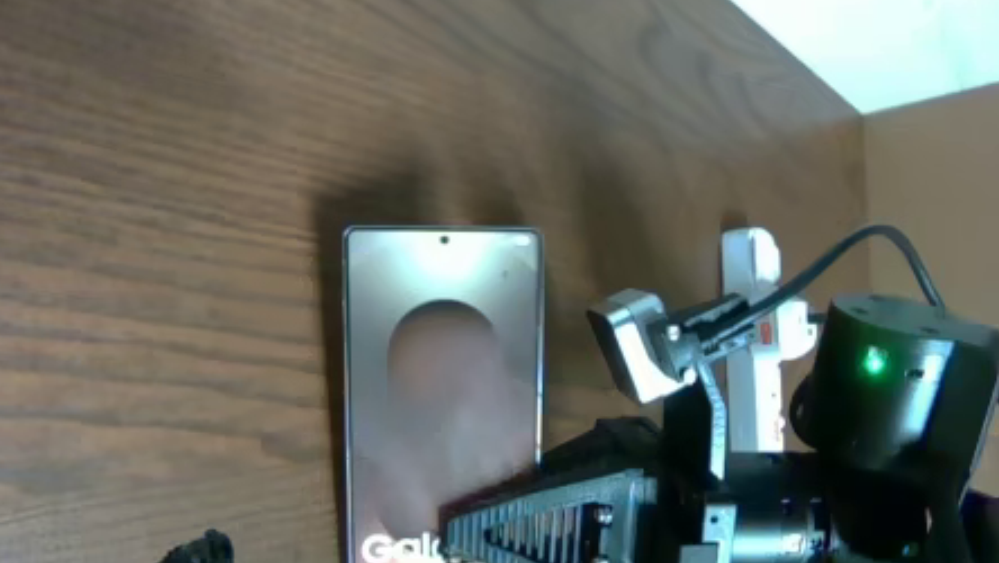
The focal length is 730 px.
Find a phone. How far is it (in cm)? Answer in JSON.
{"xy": [439, 280], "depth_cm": 28.8}
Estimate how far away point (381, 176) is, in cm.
32.7
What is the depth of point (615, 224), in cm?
47.1
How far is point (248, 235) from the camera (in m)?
0.277
